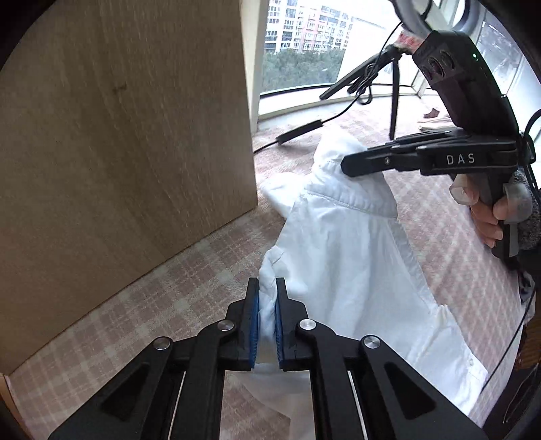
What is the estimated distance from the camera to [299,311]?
0.090m

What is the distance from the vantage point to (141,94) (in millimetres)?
106

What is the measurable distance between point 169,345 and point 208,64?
7.08 inches

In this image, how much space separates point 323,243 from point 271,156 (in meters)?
0.154

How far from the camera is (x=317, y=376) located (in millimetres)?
51

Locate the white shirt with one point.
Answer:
[355, 271]

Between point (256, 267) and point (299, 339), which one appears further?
point (256, 267)

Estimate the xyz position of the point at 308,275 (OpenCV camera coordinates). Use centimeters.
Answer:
(2.9, 3.4, 14.8)

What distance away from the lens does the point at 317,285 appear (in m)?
0.148

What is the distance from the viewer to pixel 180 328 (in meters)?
0.159

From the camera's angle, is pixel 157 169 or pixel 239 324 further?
pixel 157 169

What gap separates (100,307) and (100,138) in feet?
0.539

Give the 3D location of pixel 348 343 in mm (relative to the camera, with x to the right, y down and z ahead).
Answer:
(31, 45, 68)

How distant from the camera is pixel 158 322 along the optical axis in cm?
15.8

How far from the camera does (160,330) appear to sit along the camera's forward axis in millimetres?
155

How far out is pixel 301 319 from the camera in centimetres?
8.4

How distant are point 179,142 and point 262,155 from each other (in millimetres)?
132

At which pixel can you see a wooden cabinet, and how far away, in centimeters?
(128, 135), 12.0 centimeters

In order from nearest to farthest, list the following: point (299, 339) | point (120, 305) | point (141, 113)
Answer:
1. point (299, 339)
2. point (141, 113)
3. point (120, 305)
